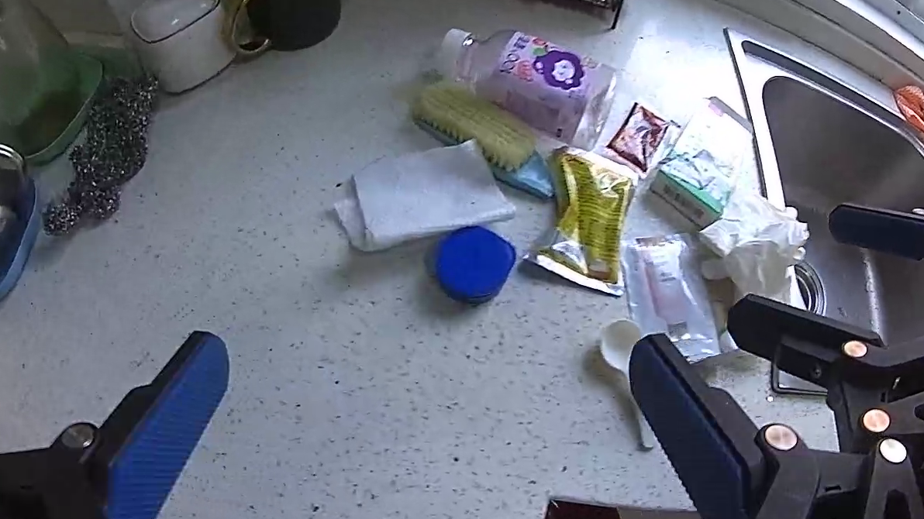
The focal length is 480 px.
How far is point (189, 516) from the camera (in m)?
0.191
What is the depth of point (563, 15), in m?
0.420
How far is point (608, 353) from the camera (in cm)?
24.5
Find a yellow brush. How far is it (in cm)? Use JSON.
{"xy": [480, 133], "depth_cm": 30.9}
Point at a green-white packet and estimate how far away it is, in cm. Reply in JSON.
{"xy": [697, 163], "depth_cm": 29.7}
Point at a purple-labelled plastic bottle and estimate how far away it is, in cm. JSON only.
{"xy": [535, 79], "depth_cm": 30.1}
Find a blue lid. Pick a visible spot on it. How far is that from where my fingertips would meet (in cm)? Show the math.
Where the fingertips would meet: at (423, 317), depth ≈ 13.1 cm
Blue lid: at (472, 263), depth ≈ 26.3 cm
Forward = object depth − fingertip depth = 26.3 − 13.1 = 13.2 cm
Right of the fingertips ≈ 2.7 cm
Down from the fingertips ≈ 0.4 cm
Distance = √(forward² + right² + down²) = √(13.2² + 2.7² + 0.4²) = 13.5 cm
